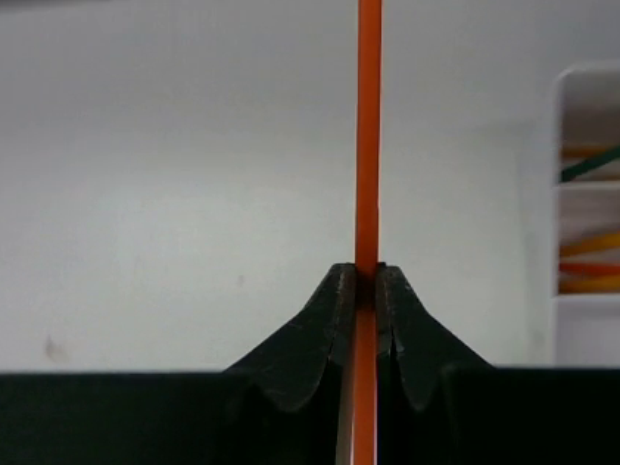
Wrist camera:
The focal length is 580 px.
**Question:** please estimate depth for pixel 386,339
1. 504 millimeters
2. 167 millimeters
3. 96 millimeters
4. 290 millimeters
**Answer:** 3

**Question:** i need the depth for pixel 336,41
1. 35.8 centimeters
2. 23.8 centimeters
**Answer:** 1

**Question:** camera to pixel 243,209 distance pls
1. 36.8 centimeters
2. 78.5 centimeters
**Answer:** 1

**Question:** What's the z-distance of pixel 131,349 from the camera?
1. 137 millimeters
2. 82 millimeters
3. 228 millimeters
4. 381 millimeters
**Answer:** 4

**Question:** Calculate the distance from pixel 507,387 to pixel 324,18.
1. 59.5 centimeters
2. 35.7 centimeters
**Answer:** 2

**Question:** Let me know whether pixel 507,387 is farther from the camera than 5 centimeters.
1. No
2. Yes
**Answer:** 1

